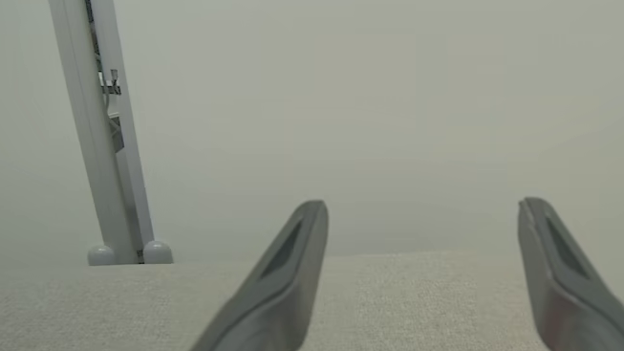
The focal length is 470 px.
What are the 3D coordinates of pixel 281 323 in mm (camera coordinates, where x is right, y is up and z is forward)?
(-5, -25, 82)

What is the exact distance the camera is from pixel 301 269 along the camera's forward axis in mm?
87

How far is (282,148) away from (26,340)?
0.396 metres

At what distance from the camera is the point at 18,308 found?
0.416 m

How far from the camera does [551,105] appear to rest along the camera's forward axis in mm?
635

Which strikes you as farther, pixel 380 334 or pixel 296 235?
pixel 380 334

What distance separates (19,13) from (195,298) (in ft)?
1.532

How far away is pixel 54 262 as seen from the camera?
0.788 meters

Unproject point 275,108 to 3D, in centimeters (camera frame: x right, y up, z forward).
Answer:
(-4.9, 9.3, 68.2)

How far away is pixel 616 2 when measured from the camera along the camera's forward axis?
0.575m

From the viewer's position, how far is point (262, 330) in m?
0.078

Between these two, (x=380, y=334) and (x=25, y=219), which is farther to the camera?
(x=25, y=219)

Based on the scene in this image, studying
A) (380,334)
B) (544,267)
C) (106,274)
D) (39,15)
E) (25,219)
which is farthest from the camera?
(25,219)

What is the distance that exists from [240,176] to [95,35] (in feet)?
0.841

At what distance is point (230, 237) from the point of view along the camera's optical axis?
766mm

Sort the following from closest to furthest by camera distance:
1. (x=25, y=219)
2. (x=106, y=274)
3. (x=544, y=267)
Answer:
(x=544, y=267), (x=106, y=274), (x=25, y=219)

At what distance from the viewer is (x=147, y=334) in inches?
14.49

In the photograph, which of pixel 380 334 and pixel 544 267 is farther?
pixel 380 334

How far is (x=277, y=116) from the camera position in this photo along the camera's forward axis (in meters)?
0.686

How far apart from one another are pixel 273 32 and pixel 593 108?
18.46 inches

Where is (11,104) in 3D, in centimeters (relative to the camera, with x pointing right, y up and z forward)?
(-38.4, 9.3, 70.1)

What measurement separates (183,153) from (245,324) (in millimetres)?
667

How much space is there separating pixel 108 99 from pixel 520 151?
582 mm
